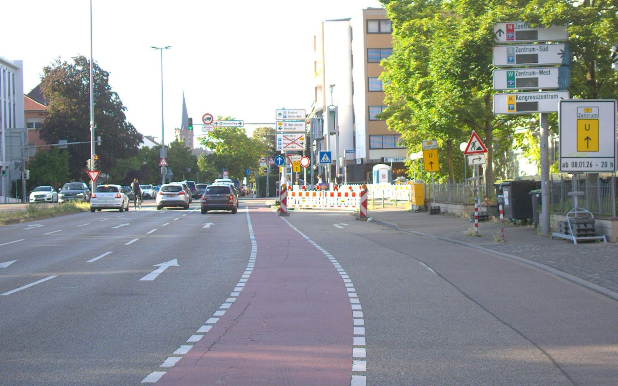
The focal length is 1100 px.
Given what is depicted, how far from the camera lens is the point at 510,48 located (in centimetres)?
2659

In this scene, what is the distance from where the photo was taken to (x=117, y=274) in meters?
17.9

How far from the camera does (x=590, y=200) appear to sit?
91.0ft

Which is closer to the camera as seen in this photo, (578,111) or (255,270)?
(255,270)

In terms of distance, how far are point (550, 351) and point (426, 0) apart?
105 feet

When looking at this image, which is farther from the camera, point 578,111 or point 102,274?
point 578,111

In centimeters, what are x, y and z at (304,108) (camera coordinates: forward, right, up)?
(7073, -17, 515)

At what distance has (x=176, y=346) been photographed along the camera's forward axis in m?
10.3

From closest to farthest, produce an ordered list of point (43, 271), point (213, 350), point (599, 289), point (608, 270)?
point (213, 350) → point (599, 289) → point (608, 270) → point (43, 271)

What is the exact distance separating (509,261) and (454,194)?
81.8 feet

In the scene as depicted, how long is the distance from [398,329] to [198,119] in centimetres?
5955

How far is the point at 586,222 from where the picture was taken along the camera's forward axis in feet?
77.5

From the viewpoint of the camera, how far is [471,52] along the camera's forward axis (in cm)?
2738

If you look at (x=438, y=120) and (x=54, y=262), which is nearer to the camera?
(x=54, y=262)

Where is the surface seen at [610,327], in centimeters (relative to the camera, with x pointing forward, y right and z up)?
(1150, 317, -144)

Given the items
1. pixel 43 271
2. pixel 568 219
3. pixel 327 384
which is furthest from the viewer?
pixel 568 219

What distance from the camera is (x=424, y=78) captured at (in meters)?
40.9

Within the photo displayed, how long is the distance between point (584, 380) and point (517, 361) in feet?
3.17

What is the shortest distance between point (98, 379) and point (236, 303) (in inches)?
206

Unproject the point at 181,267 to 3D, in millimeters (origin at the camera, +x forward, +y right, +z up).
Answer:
(19239, -2197, -1363)

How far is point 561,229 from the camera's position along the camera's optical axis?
26.9m

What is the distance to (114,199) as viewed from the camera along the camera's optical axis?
59049mm

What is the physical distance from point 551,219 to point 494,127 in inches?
519
